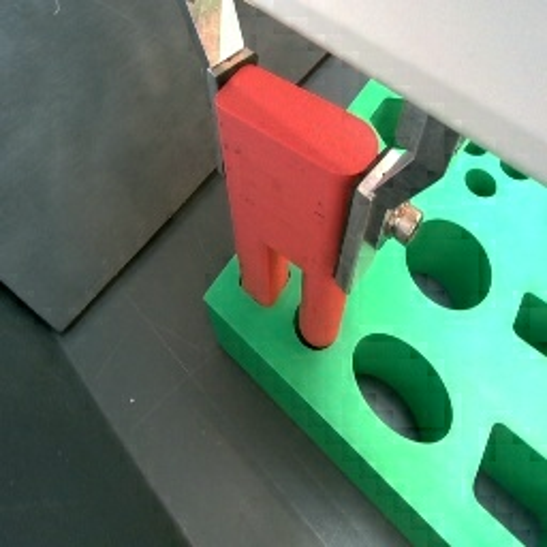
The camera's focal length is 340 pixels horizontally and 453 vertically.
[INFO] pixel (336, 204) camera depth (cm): 11.9
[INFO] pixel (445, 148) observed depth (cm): 8.8
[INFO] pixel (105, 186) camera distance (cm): 26.8
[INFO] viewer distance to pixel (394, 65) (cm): 6.9
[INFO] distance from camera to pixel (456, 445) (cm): 17.0
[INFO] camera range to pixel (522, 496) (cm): 19.5
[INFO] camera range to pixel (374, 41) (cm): 6.9
